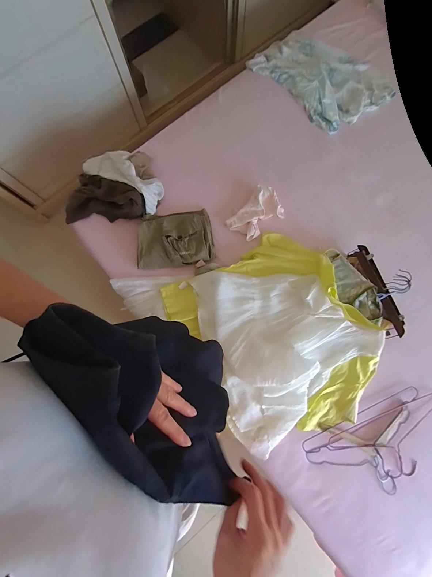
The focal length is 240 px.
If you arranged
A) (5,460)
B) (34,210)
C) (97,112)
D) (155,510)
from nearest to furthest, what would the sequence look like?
(5,460) → (155,510) → (97,112) → (34,210)

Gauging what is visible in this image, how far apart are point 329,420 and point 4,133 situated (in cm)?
168.0

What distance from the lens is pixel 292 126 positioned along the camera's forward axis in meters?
1.025

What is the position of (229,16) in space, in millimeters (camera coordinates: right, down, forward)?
(78, -1536, 1369)

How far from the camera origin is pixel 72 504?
16.4cm

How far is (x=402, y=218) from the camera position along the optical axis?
3.015 ft

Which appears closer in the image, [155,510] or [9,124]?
[155,510]

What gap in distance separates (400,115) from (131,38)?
6.529ft

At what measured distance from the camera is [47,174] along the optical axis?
126.1cm

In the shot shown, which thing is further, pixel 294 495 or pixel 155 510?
pixel 294 495

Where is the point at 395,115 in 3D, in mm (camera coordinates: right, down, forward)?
(720, -695, 972)

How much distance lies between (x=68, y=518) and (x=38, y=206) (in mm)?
1608

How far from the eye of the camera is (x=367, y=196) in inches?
38.11

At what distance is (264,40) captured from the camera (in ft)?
4.966

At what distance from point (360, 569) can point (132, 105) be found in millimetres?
2116

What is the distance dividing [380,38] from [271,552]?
1754 mm

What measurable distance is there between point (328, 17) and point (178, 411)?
1725 millimetres

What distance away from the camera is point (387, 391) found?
2.660 feet

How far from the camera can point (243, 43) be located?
57.83 inches

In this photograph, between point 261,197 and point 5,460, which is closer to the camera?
point 5,460

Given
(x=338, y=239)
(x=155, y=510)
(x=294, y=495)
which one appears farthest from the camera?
(x=338, y=239)

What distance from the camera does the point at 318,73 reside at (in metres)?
1.012

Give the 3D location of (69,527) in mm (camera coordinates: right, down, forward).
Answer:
(-94, 152, 154)
